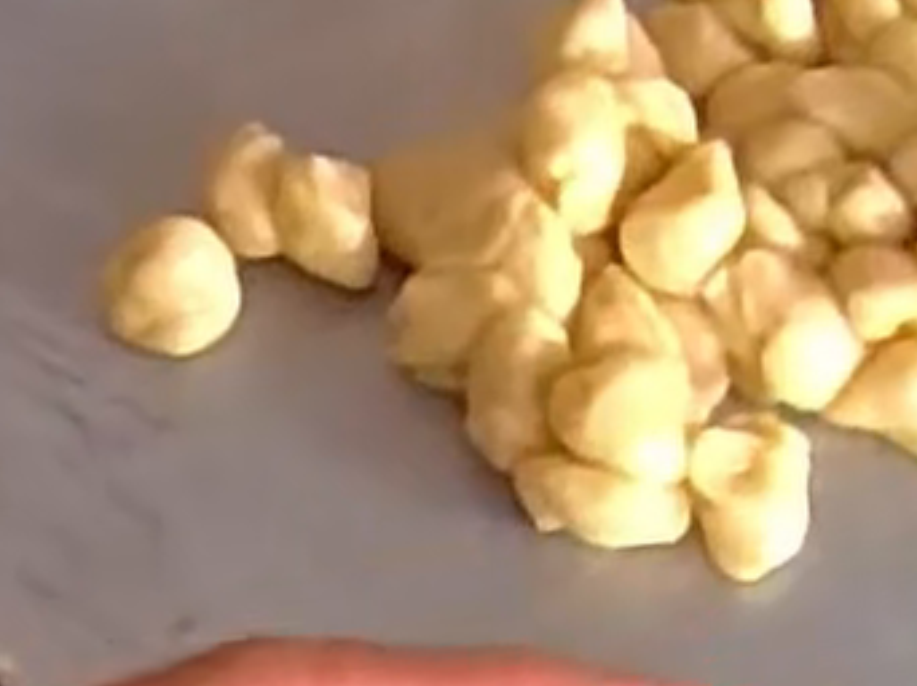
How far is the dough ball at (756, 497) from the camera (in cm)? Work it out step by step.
Opposite edges: (748, 411), (748, 584)
Actual size ≈ 3.2 cm
Apparent size = 584 - 411 = 173 px
Focal length ≈ 2080 px
Depth = focal length · actual size / apparent size = 2080 · 3.2 / 173 = 38.5 cm
